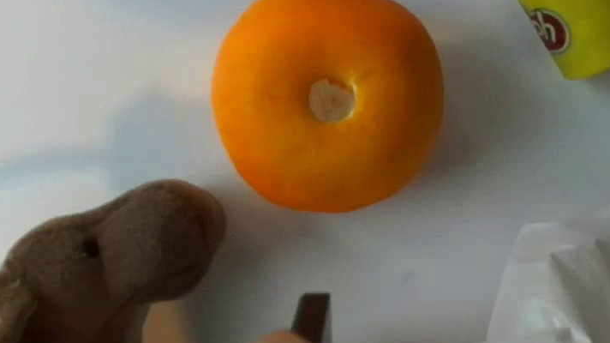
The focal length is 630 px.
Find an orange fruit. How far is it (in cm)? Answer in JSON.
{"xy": [325, 99], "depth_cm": 20.2}
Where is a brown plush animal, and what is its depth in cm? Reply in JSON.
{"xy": [27, 324], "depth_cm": 20.9}
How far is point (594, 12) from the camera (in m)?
0.202
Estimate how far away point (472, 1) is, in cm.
23.9
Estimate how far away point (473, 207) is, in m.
0.253
